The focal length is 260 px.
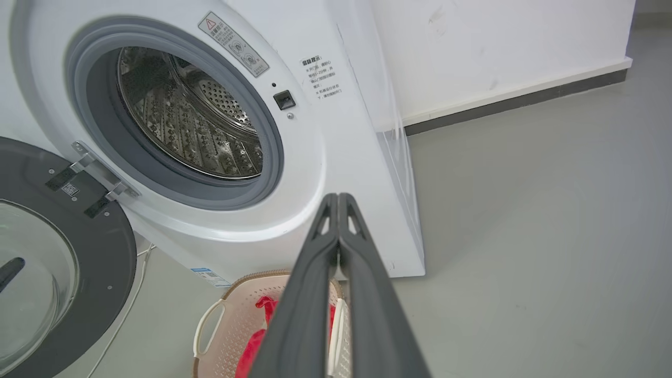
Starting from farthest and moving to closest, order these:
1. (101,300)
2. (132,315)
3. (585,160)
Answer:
1. (132,315)
2. (585,160)
3. (101,300)

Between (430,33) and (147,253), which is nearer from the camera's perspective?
(430,33)

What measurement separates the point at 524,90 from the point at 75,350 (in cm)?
132.6

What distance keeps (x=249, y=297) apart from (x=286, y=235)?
0.746ft

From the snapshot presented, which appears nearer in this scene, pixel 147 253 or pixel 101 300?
pixel 101 300

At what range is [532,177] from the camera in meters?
0.664

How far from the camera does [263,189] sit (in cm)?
46.6

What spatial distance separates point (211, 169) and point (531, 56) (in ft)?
3.133

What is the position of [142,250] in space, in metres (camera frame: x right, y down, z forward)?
(-0.874, 0.296, 1.168)

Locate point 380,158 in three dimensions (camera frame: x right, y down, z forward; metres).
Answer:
(0.065, -0.039, 0.360)

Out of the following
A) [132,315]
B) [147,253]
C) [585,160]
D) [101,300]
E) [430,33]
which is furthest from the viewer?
[147,253]

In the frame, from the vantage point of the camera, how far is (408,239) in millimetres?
484

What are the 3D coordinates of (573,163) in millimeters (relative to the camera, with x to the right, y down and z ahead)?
(611, -57, 641)

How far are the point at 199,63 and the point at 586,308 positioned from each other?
721mm

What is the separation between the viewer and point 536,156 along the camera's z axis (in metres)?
0.703

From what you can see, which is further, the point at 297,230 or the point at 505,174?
the point at 505,174

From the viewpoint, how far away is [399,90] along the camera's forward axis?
893 millimetres

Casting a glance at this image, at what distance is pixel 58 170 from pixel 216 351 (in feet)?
1.479

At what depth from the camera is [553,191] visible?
24.06 inches

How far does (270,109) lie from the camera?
1.163 feet

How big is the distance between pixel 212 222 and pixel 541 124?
0.959 meters

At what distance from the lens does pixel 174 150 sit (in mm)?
579

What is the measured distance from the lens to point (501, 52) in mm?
760
